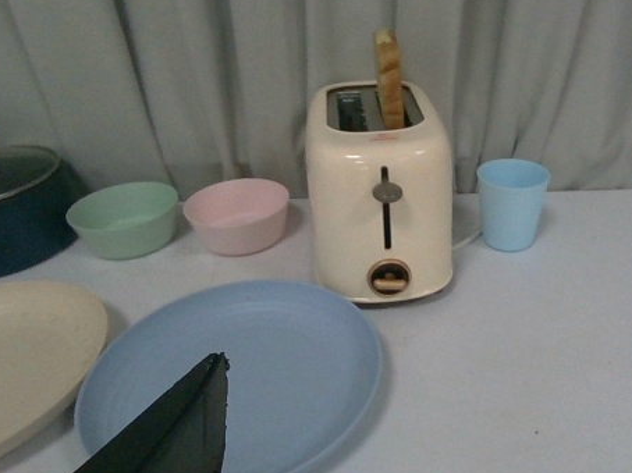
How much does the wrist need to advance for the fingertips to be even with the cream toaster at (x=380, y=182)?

34.3 cm

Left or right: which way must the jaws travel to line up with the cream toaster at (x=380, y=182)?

left

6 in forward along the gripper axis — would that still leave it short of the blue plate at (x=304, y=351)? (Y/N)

Y

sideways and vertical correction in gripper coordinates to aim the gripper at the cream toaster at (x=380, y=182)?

left by 1.4 cm, down by 12.6 cm

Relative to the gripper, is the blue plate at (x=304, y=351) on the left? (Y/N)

Y

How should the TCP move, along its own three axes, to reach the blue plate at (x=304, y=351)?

left by 8.0 cm, down by 25.9 cm, forward by 28.7 cm

